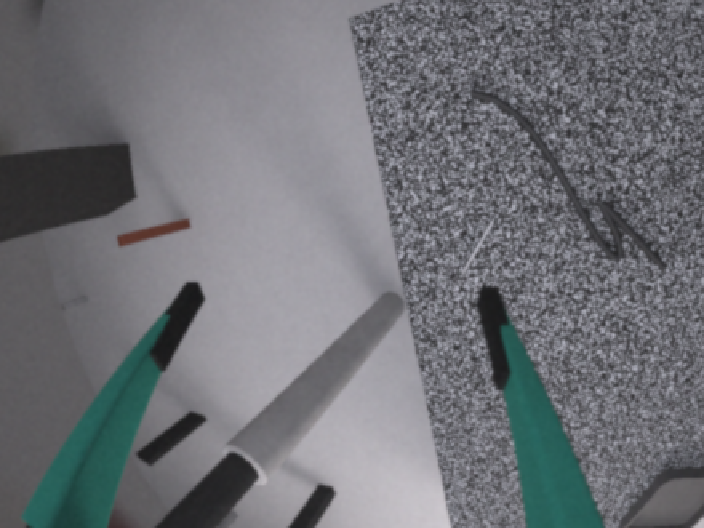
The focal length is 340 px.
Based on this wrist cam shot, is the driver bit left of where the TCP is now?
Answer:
No
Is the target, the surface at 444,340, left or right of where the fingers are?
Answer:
right
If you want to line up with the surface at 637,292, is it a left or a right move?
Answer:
right
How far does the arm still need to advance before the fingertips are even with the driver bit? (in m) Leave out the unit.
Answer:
0.128
